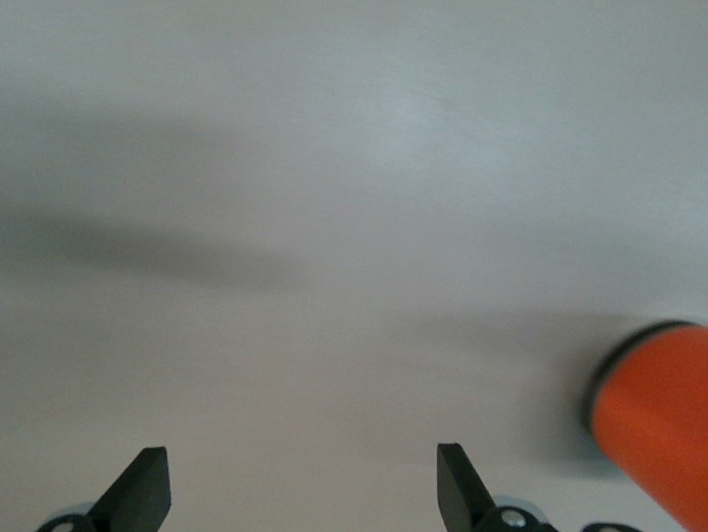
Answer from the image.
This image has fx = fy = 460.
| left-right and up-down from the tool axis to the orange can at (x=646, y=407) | 12 in to the right and 3 in down |
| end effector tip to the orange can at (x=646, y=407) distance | 16 in |
